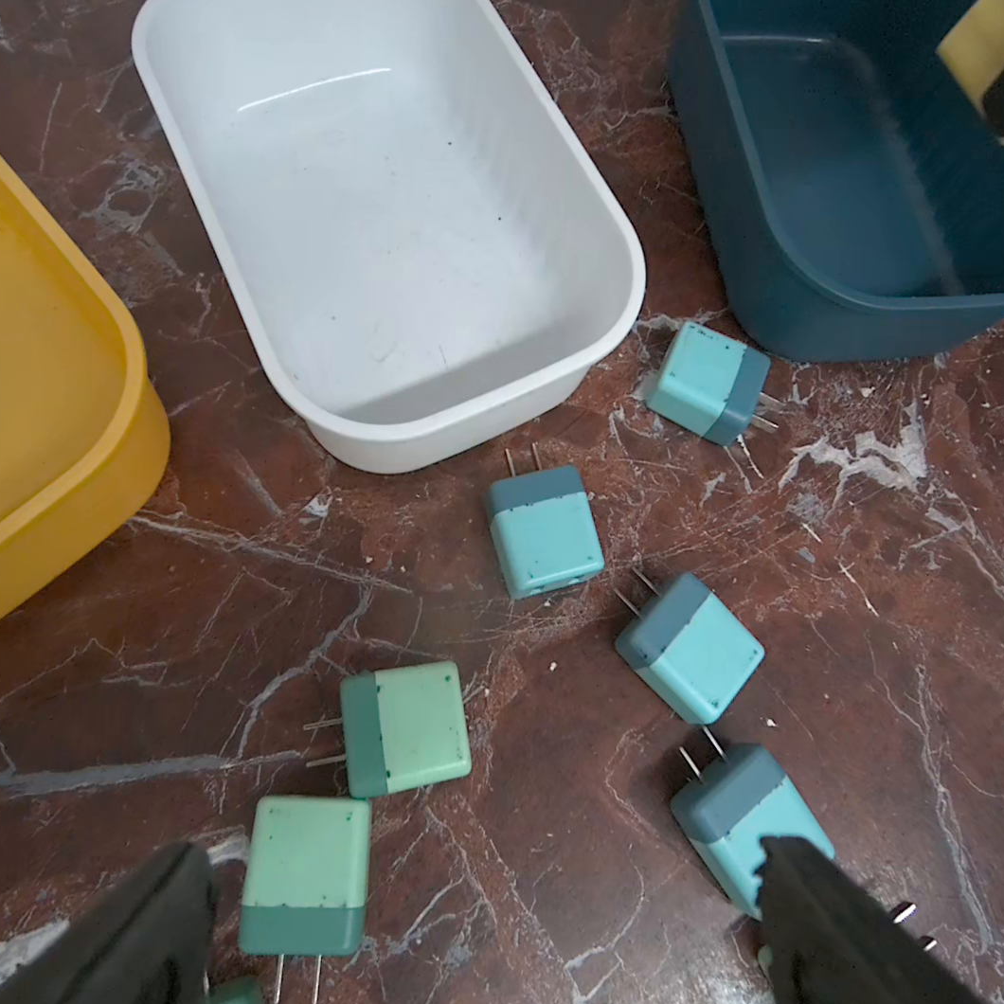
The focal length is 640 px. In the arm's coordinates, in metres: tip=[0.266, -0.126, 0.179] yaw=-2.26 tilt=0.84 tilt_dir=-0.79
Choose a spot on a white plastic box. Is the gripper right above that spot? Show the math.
White plastic box: at (420, 228)
Going straight down, the gripper lands at: (436, 812)
Offset right in the picture ≈ -0.016 m
Offset up in the picture ≈ 0.266 m
Picture right, in the arm's axes = (cos(yaw), sin(yaw)) = (cos(-2.26), sin(-2.26)) = (-0.636, -0.772)
Picture up, in the arm's axes = (-sin(yaw), cos(yaw)) = (0.772, -0.636)
Move = offset right × picture right + offset up × picture up = -0.016 × (-0.636, -0.772) + 0.266 × (0.772, -0.636) = (0.216, -0.157) m
New position = tip + move = (0.266, -0.126) + (0.216, -0.157) = (0.482, -0.283) m
Distance to move = √(0.216² + (-0.157)²) = 0.267 m
Lined up (within 0.02 m)? 0.267 ≥ 0.02, so no
